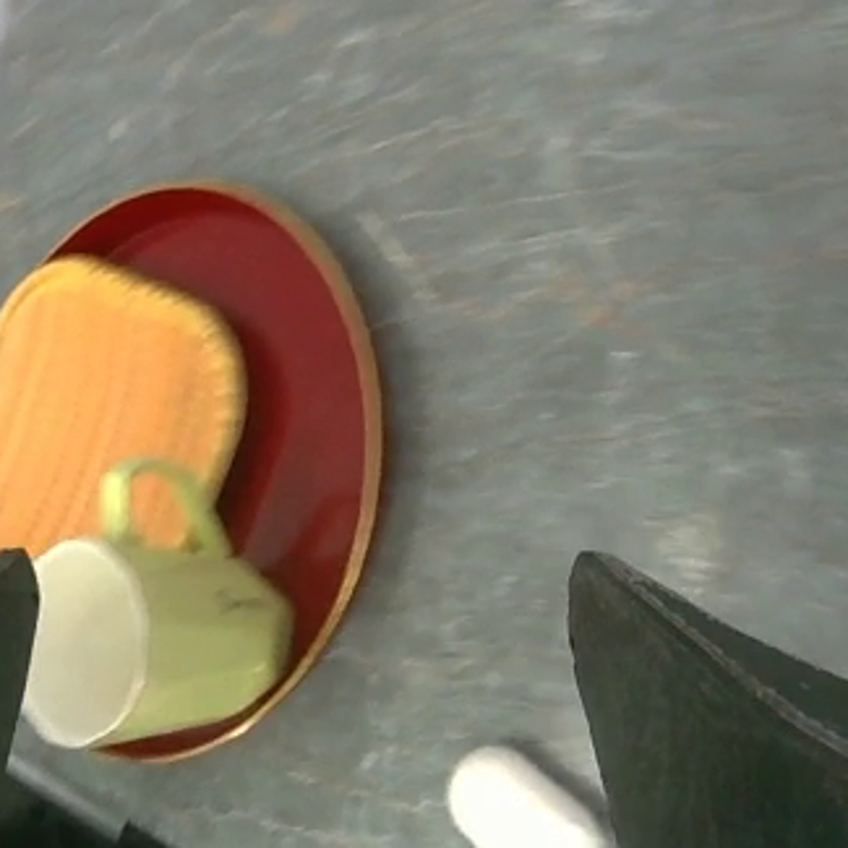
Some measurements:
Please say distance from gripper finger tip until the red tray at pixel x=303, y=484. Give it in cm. Measured from the fingertips, the red tray is 34.7 cm away.
